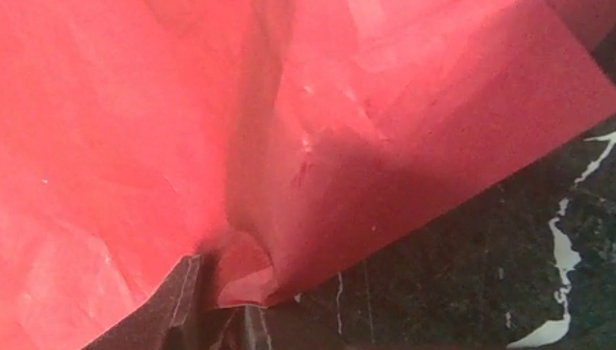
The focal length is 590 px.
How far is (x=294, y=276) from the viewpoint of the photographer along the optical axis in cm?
11.9

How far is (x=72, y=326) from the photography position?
17.6 centimetres

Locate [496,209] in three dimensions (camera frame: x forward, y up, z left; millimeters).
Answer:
(112, -6, -34)

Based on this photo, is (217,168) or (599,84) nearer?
(599,84)

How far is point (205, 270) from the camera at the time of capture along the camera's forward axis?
0.450ft

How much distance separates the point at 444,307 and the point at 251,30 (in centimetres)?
7.0

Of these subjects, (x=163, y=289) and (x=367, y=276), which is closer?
(x=163, y=289)

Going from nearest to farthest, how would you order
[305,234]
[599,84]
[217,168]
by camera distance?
1. [599,84]
2. [305,234]
3. [217,168]

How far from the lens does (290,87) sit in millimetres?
112

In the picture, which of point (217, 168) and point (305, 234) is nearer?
point (305, 234)

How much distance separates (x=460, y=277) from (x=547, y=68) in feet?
0.143

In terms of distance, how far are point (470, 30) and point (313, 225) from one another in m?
0.045

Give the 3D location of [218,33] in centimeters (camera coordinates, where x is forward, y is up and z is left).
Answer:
(13.0, 3.1, 2.0)

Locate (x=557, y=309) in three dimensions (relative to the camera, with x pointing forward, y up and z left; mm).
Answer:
(110, -24, -44)

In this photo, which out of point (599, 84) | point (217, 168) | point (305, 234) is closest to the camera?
point (599, 84)

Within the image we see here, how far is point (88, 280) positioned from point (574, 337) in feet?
0.419

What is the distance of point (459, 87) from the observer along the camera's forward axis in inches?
3.96

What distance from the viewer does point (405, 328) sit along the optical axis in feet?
0.428

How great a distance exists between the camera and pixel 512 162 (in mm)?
101

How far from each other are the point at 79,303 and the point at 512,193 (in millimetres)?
130

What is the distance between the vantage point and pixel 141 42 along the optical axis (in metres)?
0.141

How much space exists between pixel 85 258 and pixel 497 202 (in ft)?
0.382

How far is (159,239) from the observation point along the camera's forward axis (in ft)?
0.502
